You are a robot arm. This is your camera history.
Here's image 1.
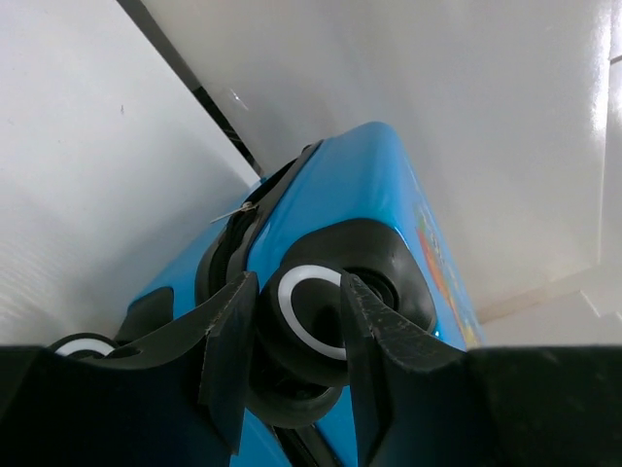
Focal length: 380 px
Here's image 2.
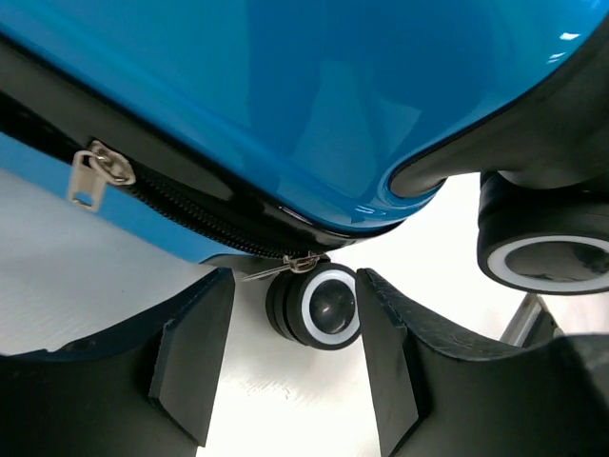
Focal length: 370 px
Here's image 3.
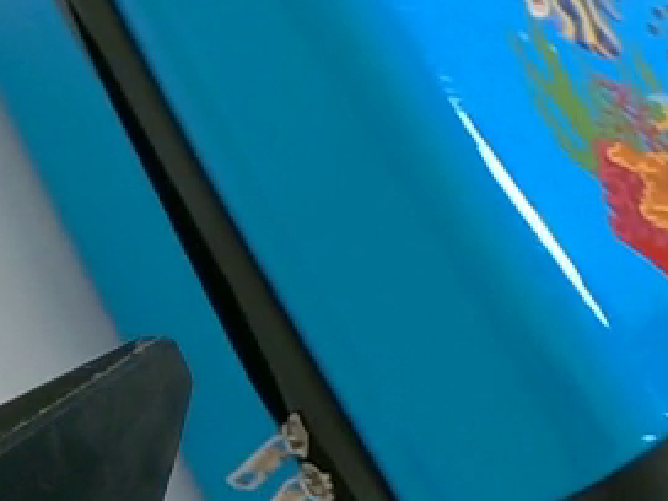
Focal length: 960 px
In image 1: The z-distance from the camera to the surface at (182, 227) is 40.7 cm.
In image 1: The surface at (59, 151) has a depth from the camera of 30.3 cm.
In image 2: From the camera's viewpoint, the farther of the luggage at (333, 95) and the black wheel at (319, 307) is the black wheel.
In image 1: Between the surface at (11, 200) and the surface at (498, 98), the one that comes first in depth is the surface at (11, 200).
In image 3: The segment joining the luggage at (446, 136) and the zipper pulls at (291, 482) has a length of 14.9 cm.
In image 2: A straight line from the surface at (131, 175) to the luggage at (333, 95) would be 6.9 cm long.
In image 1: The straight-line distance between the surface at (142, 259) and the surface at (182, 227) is 7.5 cm.
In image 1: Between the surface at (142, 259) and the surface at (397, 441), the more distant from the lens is the surface at (142, 259).
